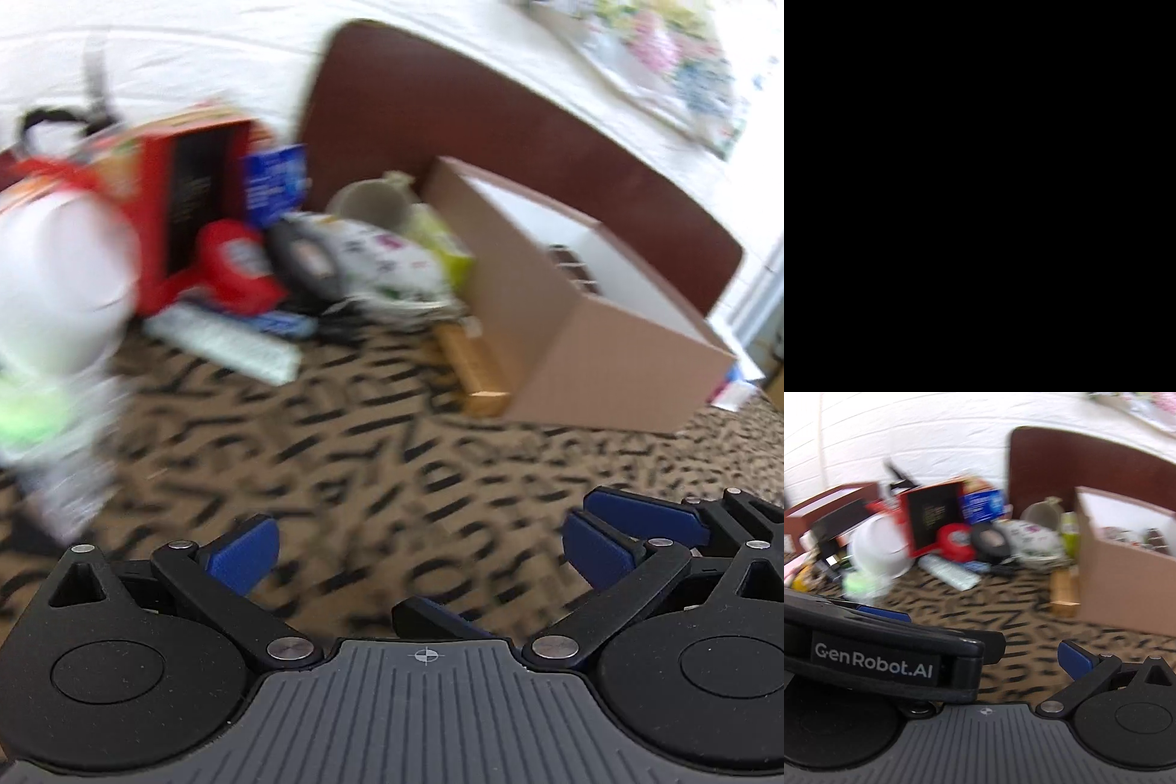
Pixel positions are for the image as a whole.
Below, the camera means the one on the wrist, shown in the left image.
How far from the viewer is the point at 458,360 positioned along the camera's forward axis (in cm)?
33.1

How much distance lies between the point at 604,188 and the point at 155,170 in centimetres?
56.5

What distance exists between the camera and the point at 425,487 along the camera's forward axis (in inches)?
10.17

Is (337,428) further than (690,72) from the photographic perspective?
No

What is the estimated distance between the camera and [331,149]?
42.6cm

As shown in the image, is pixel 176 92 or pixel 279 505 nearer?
pixel 279 505

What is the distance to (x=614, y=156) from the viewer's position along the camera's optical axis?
49.8 centimetres

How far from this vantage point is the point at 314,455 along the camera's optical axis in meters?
0.248

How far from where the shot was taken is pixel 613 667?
49 mm

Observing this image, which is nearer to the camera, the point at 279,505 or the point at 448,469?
the point at 279,505

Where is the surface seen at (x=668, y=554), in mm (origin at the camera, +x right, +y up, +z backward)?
(59, -34, -79)

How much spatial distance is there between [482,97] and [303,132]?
20.0 cm

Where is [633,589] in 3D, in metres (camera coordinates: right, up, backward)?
(0.044, -0.036, -0.069)

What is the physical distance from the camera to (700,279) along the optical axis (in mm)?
693

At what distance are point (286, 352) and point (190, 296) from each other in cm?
7.6

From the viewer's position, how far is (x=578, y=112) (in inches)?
18.52

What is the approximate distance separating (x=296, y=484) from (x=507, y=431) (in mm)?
166
